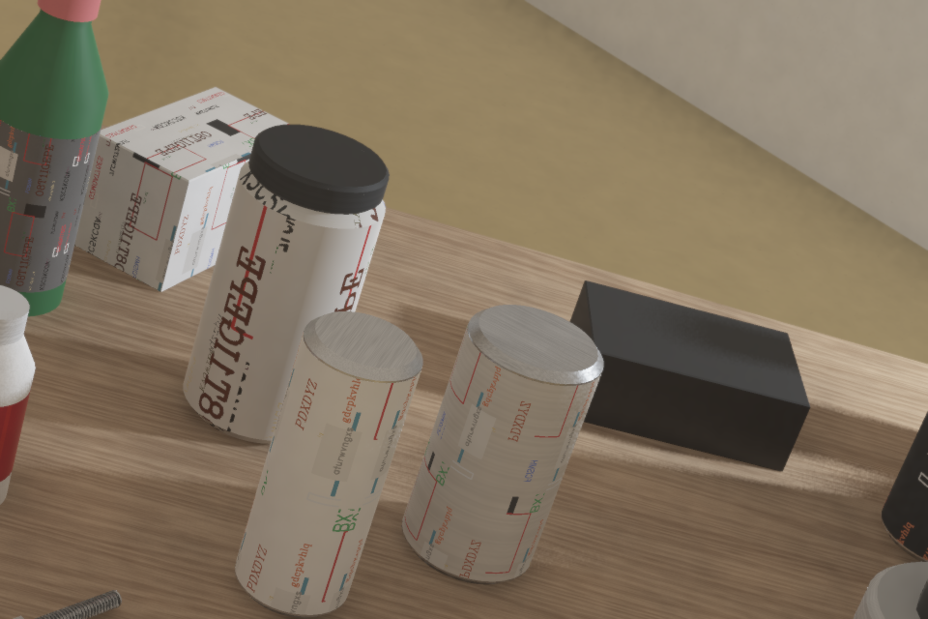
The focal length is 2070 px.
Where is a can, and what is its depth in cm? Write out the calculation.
Location: (327, 462)
Opposite edges: (270, 446), (383, 483)
Apparent span = √((383 − 270)² + (483 − 446)²) = 119 px
Real span ≈ 5.2 cm
Depth = focal length × real span ÷ apparent span = 2070 × 5.2 ÷ 119 = 90.5 cm
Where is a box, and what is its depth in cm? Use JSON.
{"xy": [168, 186], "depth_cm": 112.2}
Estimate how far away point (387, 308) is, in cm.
120.8
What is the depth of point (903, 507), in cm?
113.0
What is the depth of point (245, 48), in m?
3.63
